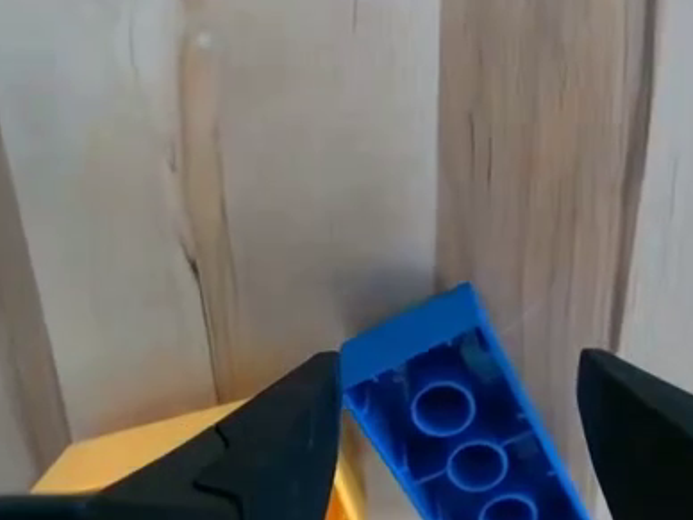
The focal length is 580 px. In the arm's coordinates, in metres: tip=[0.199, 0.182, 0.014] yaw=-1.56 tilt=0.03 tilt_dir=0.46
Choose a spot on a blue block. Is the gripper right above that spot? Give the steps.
Blue block: at (474, 438)
Going straight down, the gripper lands at: (462, 349)
Error right in the image ≈ 0.003 m
Error up in the image ≈ -0.018 m
Image right, in the arm's axes = (cos(yaw), sin(yaw)) = (cos(-1.56), sin(-1.56)) = (0.011, -1.000)
Image up, in the arm's axes = (-sin(yaw), cos(yaw)) = (1.000, 0.011)
Move = error right × image right + error up × image up = 0.003 × (0.011, -1.000) + (-0.018) × (1.000, 0.011) = (-0.018, -0.003) m
Target = tip + move = (0.199, 0.182) + (-0.018, -0.003) = (0.181, 0.179) m
Distance to move = √((-0.018)² + (-0.003)²) = 0.018 m
Lined up (within 0.02 m)? 0.018 < 0.02, so yes
